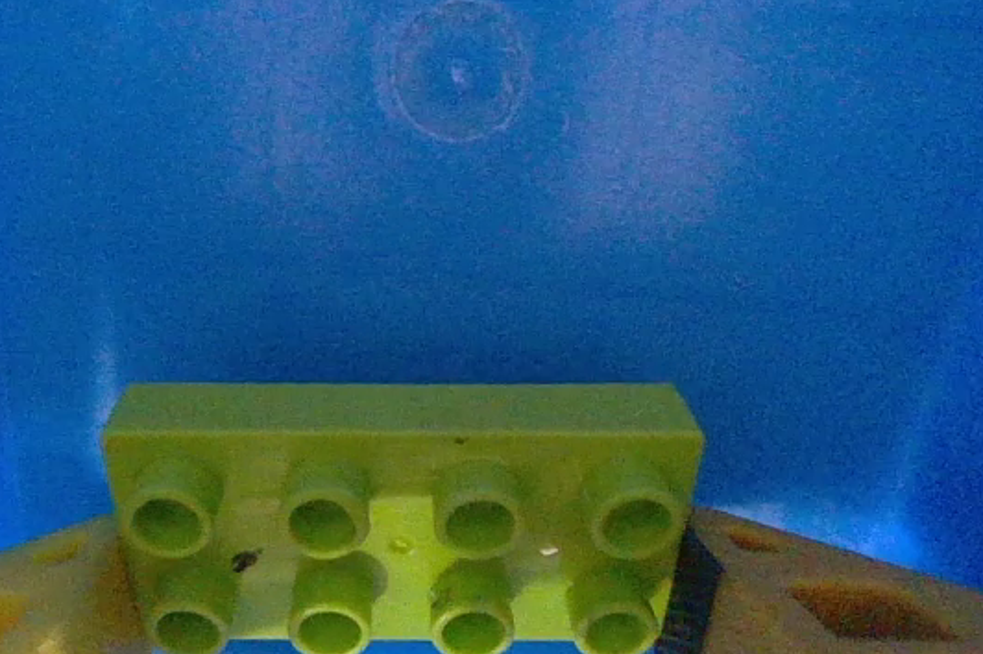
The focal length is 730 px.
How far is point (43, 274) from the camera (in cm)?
9.9
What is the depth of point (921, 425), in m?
0.09
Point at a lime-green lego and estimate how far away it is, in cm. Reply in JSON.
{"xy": [470, 518], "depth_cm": 7.6}
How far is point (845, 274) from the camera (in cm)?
8.7
